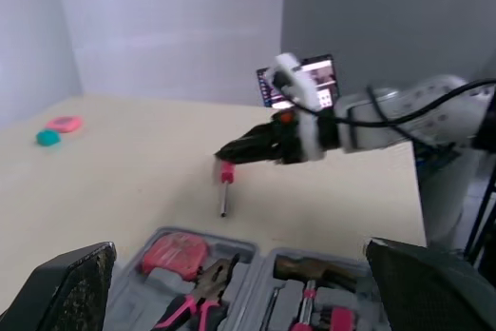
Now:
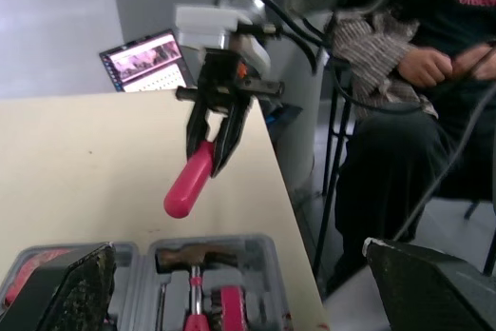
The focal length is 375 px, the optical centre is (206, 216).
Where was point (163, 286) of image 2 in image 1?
[276, 290]
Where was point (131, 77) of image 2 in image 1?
[281, 96]
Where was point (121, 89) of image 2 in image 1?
[269, 105]
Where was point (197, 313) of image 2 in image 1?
[304, 323]
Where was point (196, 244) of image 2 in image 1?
[316, 260]
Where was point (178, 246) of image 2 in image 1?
[298, 257]
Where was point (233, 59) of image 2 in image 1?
moved
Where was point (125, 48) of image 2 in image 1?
hidden
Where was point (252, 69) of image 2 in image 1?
moved
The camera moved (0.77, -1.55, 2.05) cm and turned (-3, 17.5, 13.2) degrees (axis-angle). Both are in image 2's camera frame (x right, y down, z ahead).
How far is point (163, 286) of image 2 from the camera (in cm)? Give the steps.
Match in image 1: (276, 290)
Lens distortion: small
Corrected for the turn = (276, 290) rotated by (3, -17.5, -13.2) degrees = (174, 264)
Parallax in y = 264 − 286 = -22 px
Pixels from centre = 264 − 216 = 48 px
Depth = (focal length × move down − pixels from centre × move ahead) / parallax = (375 × (-1.55) − 48 × 2.05) / (-22) = (-581.25 − 98.4) / (-22) = -679.65 / (-22) = 30.9 cm
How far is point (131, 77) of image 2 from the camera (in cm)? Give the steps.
Match in image 1: (281, 96)
Lens distortion: small
Corrected for the turn = (281, 96) rotated by (3, -17.5, -13.2) degrees = (134, 73)
Parallax in y = 73 − 77 = -4 px, too small to triangulate
Depth ≈ 100.9 cm
